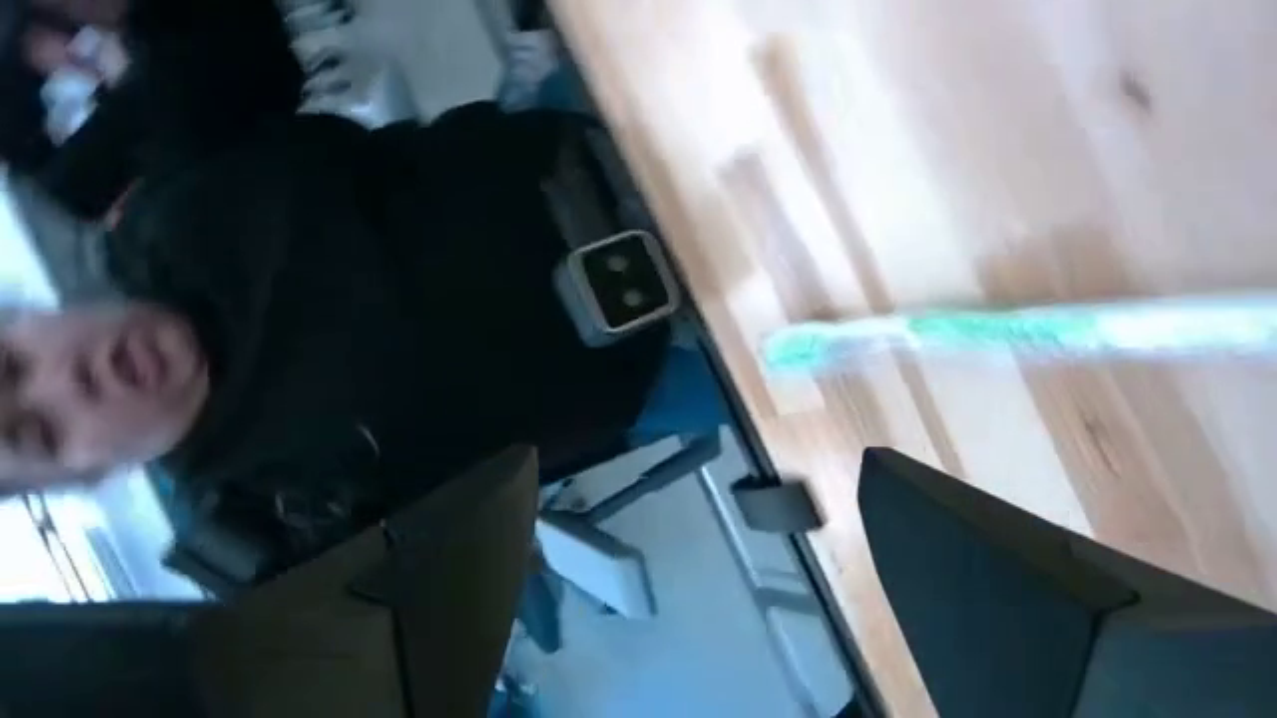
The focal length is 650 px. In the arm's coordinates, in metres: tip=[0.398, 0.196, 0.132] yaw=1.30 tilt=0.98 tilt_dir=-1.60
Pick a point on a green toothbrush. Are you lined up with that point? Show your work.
Green toothbrush: at (1038, 332)
Spot straight below the gripper: (1093, 278)
Offset right in the image ~ -0.008 m
Offset up in the image ~ -0.021 m
Image right, in the arm's axes = (cos(yaw), sin(yaw)) = (cos(1.30), sin(1.30)) = (0.267, 0.964)
Image up, in the arm's axes = (-sin(yaw), cos(yaw)) = (-0.964, 0.267)
Move = offset right * image right + offset up * image up = -0.008 * (0.267, 0.964) + (-0.021) * (-0.964, 0.267) = (0.018, -0.013) m
New position = tip + move = (0.398, 0.196) + (0.018, -0.013) = (0.416, 0.183) m
Length of the move = sqrt(0.018**2 + (-0.013)**2) = 0.022 m
Lined up (within 0.02 m)? 0.022 >= 0.02, so no
